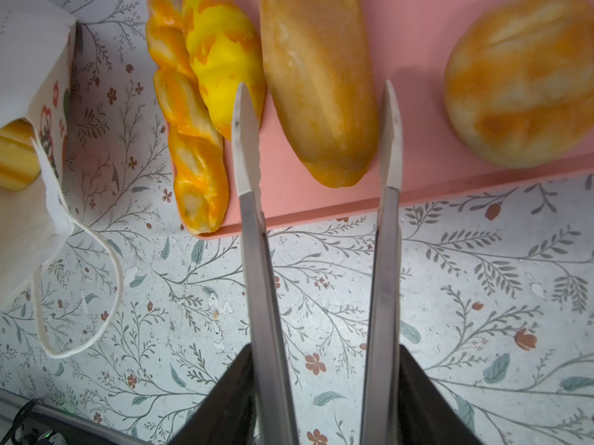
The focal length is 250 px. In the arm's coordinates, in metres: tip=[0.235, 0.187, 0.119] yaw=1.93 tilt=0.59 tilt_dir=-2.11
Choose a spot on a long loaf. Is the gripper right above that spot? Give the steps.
Long loaf: at (319, 88)
Where the gripper would land: (323, 358)
Offset right in the image ≈ -0.020 m
Offset up in the image ≈ 0.118 m
Image right, in the arm's axes = (cos(yaw), sin(yaw)) = (cos(1.93), sin(1.93)) = (-0.352, 0.936)
Image up, in the arm's axes = (-sin(yaw), cos(yaw)) = (-0.936, -0.352)
Move = offset right * image right + offset up * image up = -0.020 * (-0.352, 0.936) + 0.118 * (-0.936, -0.352) = (-0.103, -0.060) m
Target = tip + move = (0.235, 0.187) + (-0.103, -0.060) = (0.132, 0.127) m
Distance to move = sqrt((-0.103)^2 + (-0.060)^2) = 0.119 m
Lined up (within 0.02 m)? 0.119 >= 0.02, so no
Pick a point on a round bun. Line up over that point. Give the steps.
Round bun: at (531, 81)
Where the gripper would land: (323, 358)
Offset right in the image ≈ 0.081 m
Offset up in the image ≈ 0.108 m
Image right, in the arm's axes = (cos(yaw), sin(yaw)) = (cos(1.93), sin(1.93)) = (-0.352, 0.936)
Image up, in the arm's axes = (-sin(yaw), cos(yaw)) = (-0.936, -0.352)
Move = offset right * image right + offset up * image up = 0.081 * (-0.352, 0.936) + 0.108 * (-0.936, -0.352) = (-0.130, 0.038) m
Target = tip + move = (0.235, 0.187) + (-0.130, 0.038) = (0.105, 0.225) m
Distance to move = sqrt((-0.130)^2 + 0.038^2) = 0.135 m
Lined up before moving (within 0.02 m)? 0.135 >= 0.02, so no
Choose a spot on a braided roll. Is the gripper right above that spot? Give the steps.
Braided roll: at (192, 161)
Where the gripper would land: (323, 358)
Offset right in the image ≈ -0.146 m
Offset up in the image ≈ 0.092 m
Image right, in the arm's axes = (cos(yaw), sin(yaw)) = (cos(1.93), sin(1.93)) = (-0.352, 0.936)
Image up, in the arm's axes = (-sin(yaw), cos(yaw)) = (-0.936, -0.352)
Move = offset right * image right + offset up * image up = -0.146 * (-0.352, 0.936) + 0.092 * (-0.936, -0.352) = (-0.035, -0.169) m
Target = tip + move = (0.235, 0.187) + (-0.035, -0.169) = (0.200, 0.018) m
Distance to move = sqrt((-0.035)^2 + (-0.169)^2) = 0.173 m
Lined up (within 0.02 m)? 0.173 >= 0.02, so no
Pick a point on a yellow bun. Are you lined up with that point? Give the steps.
Yellow bun: at (222, 58)
Where the gripper would land: (323, 358)
Offset right in the image ≈ -0.104 m
Offset up in the image ≈ 0.160 m
Image right, in the arm's axes = (cos(yaw), sin(yaw)) = (cos(1.93), sin(1.93)) = (-0.352, 0.936)
Image up, in the arm's axes = (-sin(yaw), cos(yaw)) = (-0.936, -0.352)
Move = offset right * image right + offset up * image up = -0.104 * (-0.352, 0.936) + 0.160 * (-0.936, -0.352) = (-0.113, -0.154) m
Target = tip + move = (0.235, 0.187) + (-0.113, -0.154) = (0.122, 0.033) m
Distance to move = sqrt((-0.113)^2 + (-0.154)^2) = 0.191 m
Lined up (within 0.02 m)? 0.191 >= 0.02, so no
